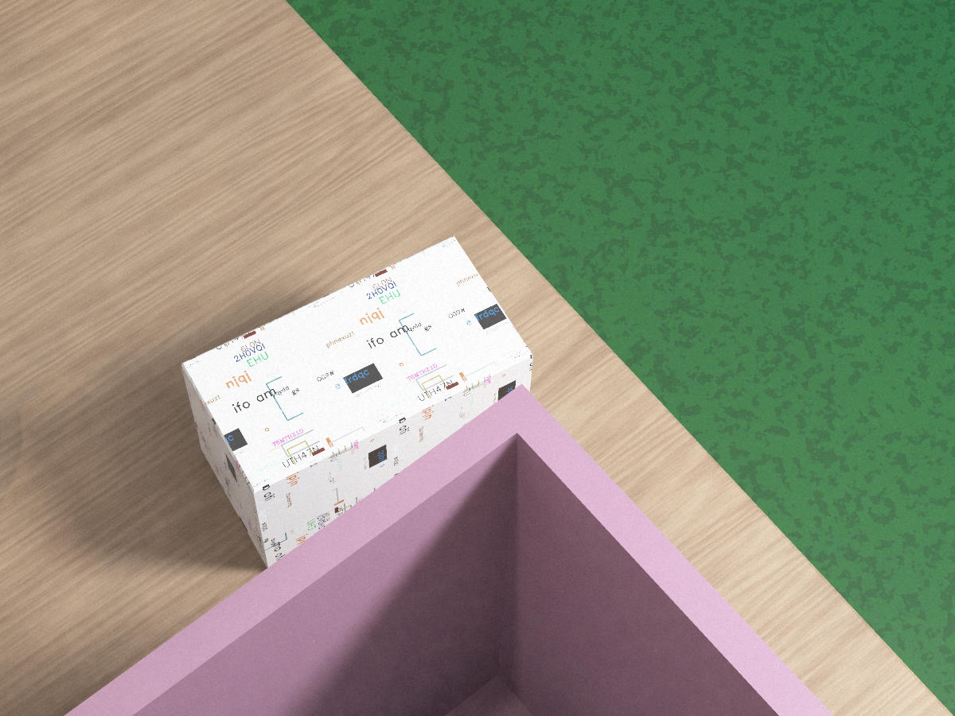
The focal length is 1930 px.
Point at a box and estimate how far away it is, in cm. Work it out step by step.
Pixel: (350, 391)
Edge pixels: (214, 472), (489, 290)
Size in the image = √((489 − 214)² + (472 − 290)²) = 330 px
Actual size ≈ 13.7 cm
Depth = focal length × actual size / size in the image = 1930 × 13.7 / 330 = 80.1 cm
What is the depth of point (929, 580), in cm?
153.6
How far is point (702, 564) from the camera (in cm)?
80.4
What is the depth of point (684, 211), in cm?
170.1
